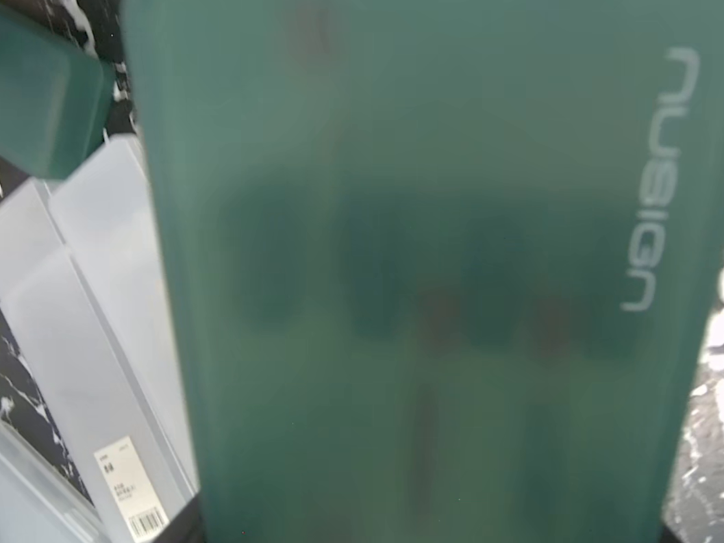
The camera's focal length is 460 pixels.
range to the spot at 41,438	14.0 inches
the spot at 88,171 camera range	10.4 inches
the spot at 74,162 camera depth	10.8 inches
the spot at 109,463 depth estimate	11.5 inches
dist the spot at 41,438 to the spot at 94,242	6.4 inches
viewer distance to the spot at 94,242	10.7 inches
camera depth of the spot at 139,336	10.9 inches
